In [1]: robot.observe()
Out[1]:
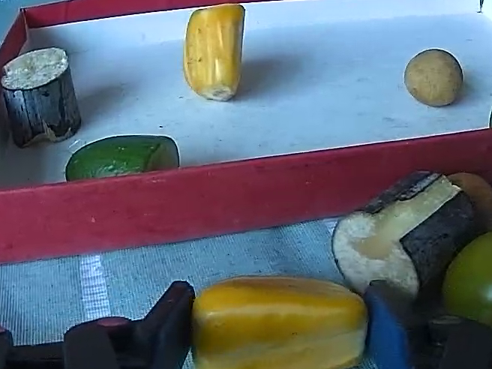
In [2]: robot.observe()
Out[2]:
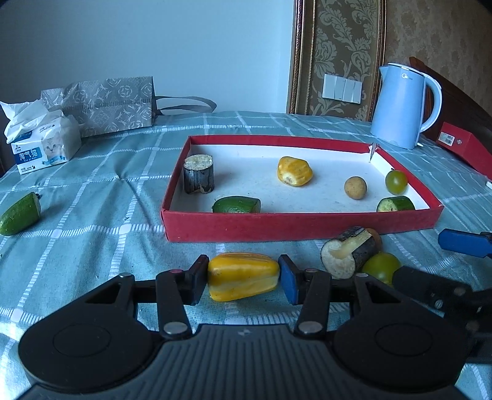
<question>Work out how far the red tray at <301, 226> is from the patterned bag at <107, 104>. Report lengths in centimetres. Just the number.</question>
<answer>47.7</answer>
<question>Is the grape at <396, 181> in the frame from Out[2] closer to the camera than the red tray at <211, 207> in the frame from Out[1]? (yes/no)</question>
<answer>no</answer>
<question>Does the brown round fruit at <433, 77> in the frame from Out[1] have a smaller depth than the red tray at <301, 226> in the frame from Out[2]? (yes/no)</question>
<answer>no</answer>
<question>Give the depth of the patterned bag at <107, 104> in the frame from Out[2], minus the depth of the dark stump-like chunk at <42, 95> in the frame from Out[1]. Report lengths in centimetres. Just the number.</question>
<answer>17.9</answer>
